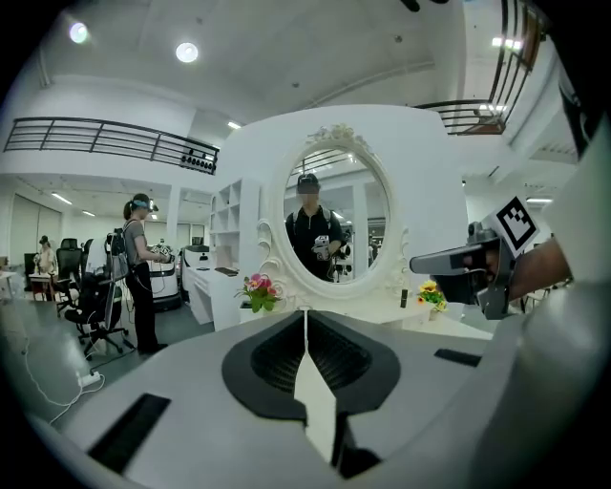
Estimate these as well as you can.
Q1. How much further from the camera does the spot at pixel x=174, y=226 appear to be than the spot at pixel x=427, y=220? I need it in inches. Roughly is fine.
A1. approx. 64 inches

Q2. 130 inches: is the spot at pixel x=229, y=190 farther than that from the camera? Reply YES or NO.
A2. NO

Q3. What is the Euclidean distance between the spot at pixel x=427, y=220 and the spot at pixel x=174, y=226? I need it in inches. Roughly is fine.
A3. approx. 150 inches

Q4. Which sits further from the lens, the spot at pixel x=345, y=112 or the spot at pixel x=427, y=294?
A4. the spot at pixel x=345, y=112

Q5. How far is the spot at pixel x=320, y=138 from me, looking through this camera? I need it in inches. Roughly is fine.
A5. approx. 20 inches

Q6. Work out how far the spot at pixel x=196, y=164 is from the camera's viewpoint. I need it in inches. Roughly is fine.
A6. approx. 110 inches

Q7. Calculate the distance from the spot at pixel x=427, y=294 to the spot at pixel x=320, y=138. I need it in inches. Roughly is fine.
A7. approx. 32 inches

